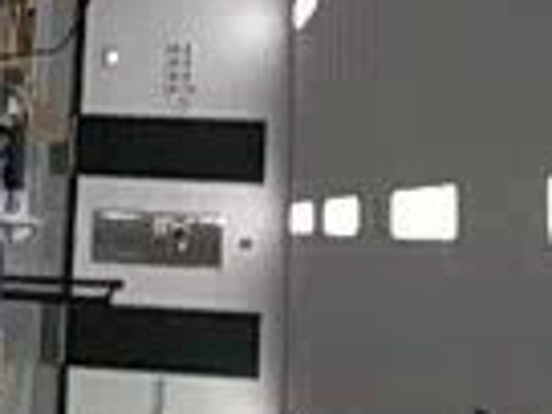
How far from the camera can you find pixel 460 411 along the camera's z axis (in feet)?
16.40

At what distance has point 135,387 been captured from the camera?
32.422ft

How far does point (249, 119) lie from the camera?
9917 millimetres

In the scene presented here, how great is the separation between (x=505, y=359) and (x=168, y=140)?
5957mm

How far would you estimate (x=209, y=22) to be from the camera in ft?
32.12

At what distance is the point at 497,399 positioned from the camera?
453.0cm

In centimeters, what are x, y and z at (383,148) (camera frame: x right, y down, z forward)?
(72.7, -43.3, 660.0)

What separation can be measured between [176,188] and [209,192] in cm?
36.0

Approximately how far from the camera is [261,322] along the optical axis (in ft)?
33.10

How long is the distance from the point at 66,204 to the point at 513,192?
6232 millimetres

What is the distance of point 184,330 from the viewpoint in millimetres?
9948

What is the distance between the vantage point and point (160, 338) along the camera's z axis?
9906mm

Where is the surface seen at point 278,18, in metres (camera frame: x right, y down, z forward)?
(0.006, -2.108, 9.911)

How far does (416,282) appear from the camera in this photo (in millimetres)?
5777

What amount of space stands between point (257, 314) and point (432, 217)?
4.84m

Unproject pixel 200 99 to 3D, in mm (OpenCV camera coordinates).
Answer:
(-845, -1195, 9812)

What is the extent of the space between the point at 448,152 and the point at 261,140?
4.83 meters
